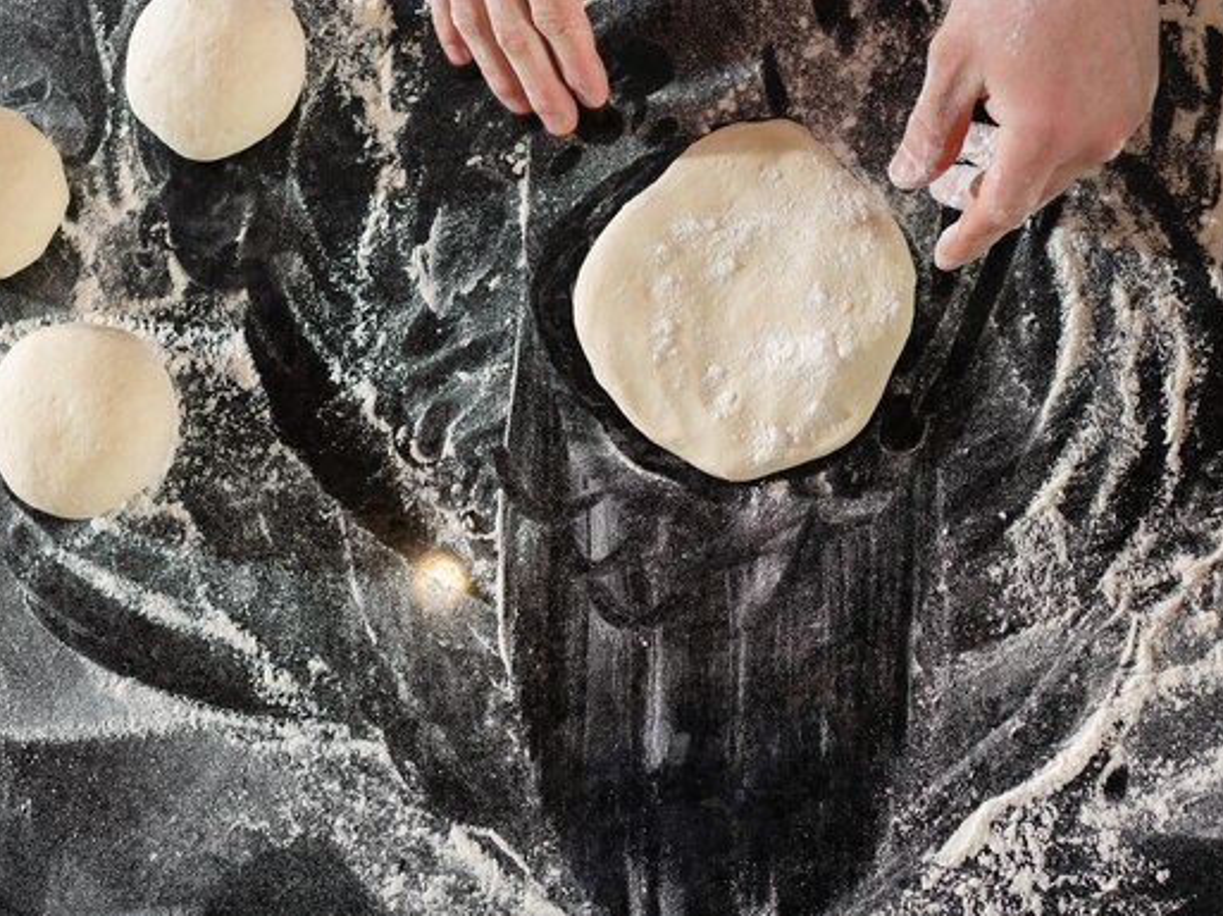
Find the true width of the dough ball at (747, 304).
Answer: 13.9 centimetres
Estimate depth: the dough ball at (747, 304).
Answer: 81.3 centimetres
